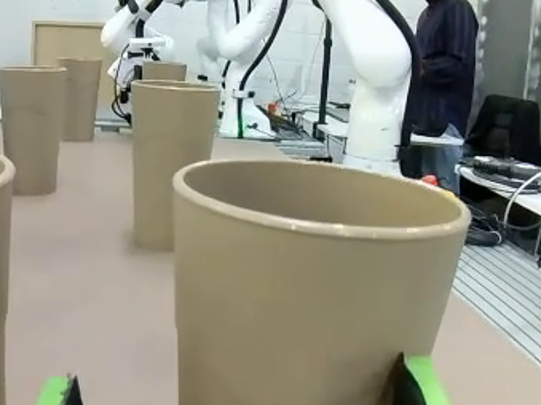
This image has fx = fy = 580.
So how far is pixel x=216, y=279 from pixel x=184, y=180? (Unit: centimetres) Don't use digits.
Three centimetres
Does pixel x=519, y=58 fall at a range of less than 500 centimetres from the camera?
Yep
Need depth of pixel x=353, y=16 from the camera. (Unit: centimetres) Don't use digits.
One hundred six centimetres
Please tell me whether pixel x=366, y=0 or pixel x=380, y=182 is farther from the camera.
Pixel x=366, y=0
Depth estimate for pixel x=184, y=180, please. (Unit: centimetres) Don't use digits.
Sixteen centimetres
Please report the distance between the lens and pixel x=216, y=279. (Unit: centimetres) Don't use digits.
Fourteen centimetres
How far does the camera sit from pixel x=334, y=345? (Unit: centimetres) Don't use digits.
Fourteen centimetres
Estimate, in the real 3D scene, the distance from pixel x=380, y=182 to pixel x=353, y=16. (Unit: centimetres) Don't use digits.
Ninety-three centimetres
